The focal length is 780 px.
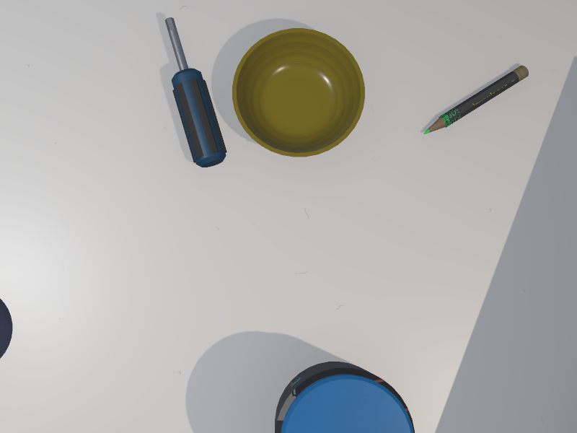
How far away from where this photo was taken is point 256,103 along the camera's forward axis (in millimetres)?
571

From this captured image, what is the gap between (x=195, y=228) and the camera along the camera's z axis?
0.566 meters

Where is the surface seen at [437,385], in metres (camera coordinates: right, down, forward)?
(0.105, 0.119, 0.553)

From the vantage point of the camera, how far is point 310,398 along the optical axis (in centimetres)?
44.7

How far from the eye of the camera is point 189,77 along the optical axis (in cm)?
55.7

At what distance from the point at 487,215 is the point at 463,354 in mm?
102

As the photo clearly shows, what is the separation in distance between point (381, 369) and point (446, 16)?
268mm

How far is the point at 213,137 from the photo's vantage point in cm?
55.3

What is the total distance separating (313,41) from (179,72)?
0.323 feet

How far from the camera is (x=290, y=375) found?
0.552 m

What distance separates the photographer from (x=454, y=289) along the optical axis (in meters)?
0.562

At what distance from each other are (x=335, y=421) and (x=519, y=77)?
0.961 feet

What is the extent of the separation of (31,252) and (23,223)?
0.022m

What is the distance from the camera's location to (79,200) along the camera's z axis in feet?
1.861

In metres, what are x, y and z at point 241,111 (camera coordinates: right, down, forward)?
(-0.033, -0.074, 0.554)

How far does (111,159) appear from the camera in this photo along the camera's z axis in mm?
572

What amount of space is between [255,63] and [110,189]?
0.140 meters

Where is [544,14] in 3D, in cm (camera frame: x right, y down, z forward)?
(19.4, -15.3, 59.2)
